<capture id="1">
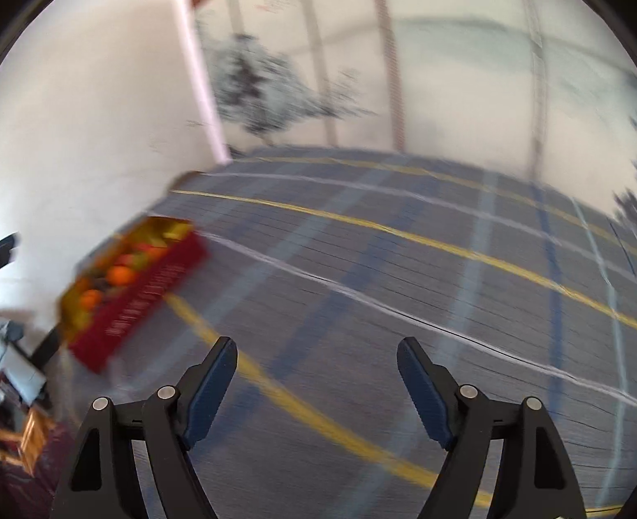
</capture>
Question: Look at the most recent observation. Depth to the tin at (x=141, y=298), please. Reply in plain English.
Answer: In camera coordinates, the tin at (x=141, y=298) has a depth of 23.3 cm.

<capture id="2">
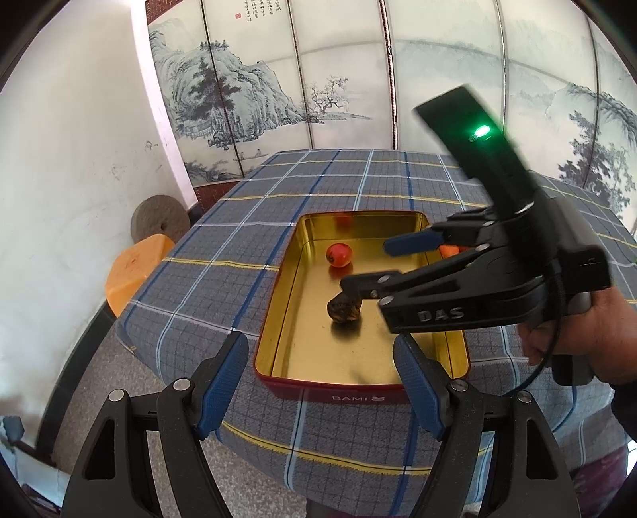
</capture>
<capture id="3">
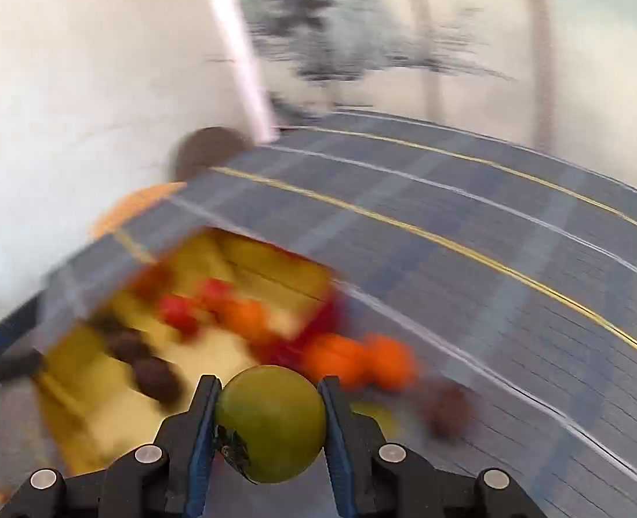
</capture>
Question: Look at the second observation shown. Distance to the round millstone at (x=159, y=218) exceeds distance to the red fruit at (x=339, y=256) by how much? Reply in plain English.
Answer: The distance from the camera to the round millstone at (x=159, y=218) minus the distance to the red fruit at (x=339, y=256) comes out to 105.4 cm.

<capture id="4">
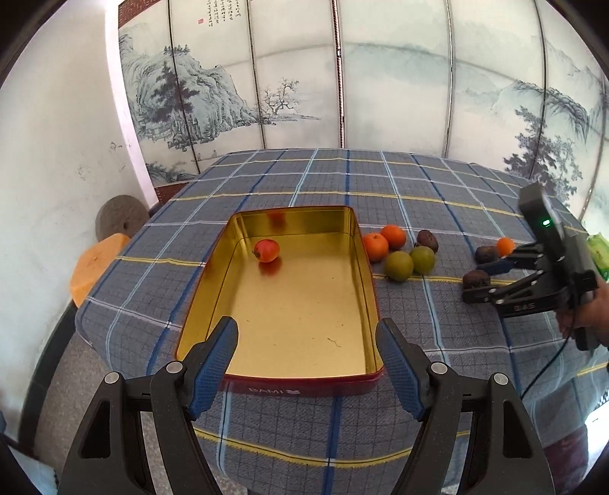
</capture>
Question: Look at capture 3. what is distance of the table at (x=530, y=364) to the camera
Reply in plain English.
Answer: The z-distance from the camera to the table at (x=530, y=364) is 22.3 cm.

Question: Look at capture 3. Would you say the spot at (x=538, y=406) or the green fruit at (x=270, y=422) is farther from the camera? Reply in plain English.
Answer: Comparing how far the spot at (x=538, y=406) and the green fruit at (x=270, y=422) are from the camera, the farther is the spot at (x=538, y=406).

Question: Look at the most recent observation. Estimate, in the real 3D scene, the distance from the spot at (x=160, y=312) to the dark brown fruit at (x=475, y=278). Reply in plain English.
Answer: A string stretched from the spot at (x=160, y=312) to the dark brown fruit at (x=475, y=278) would measure 40.7 cm.

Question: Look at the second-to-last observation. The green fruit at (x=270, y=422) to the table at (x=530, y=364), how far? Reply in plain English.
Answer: Measured in 3D, the distance from the green fruit at (x=270, y=422) to the table at (x=530, y=364) is 22.1 cm.

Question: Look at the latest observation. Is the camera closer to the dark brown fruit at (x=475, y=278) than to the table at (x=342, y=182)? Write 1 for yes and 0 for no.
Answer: 1

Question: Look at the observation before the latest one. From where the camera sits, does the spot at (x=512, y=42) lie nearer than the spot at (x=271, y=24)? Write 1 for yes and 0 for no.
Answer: 1

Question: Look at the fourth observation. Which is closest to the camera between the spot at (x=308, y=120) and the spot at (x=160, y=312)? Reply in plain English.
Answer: Of the spot at (x=308, y=120) and the spot at (x=160, y=312), the camera is closer to the spot at (x=160, y=312).

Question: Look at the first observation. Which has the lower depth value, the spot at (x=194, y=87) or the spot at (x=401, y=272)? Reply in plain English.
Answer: Depth-wise, of the spot at (x=194, y=87) and the spot at (x=401, y=272), the nearer is the spot at (x=401, y=272).

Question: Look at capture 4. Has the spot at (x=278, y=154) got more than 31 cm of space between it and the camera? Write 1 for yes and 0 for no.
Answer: 1

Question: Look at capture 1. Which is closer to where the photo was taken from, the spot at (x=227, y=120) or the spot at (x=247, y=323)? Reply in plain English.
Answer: In the comparison between the spot at (x=227, y=120) and the spot at (x=247, y=323), the closer to the camera is the spot at (x=247, y=323).

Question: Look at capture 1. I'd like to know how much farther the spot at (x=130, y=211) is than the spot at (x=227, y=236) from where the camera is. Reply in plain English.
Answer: The spot at (x=130, y=211) is more remote from the camera than the spot at (x=227, y=236) by 103.2 cm.

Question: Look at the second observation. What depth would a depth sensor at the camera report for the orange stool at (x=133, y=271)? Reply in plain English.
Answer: The orange stool at (x=133, y=271) appears at a camera distance of 67.2 cm.

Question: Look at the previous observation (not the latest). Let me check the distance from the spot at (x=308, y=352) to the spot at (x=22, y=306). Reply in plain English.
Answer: The real-world distance between the spot at (x=308, y=352) and the spot at (x=22, y=306) is approximately 180.8 cm.

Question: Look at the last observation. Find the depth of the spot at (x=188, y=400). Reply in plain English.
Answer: Seen from the camera, the spot at (x=188, y=400) lies at a depth of 6.1 cm.

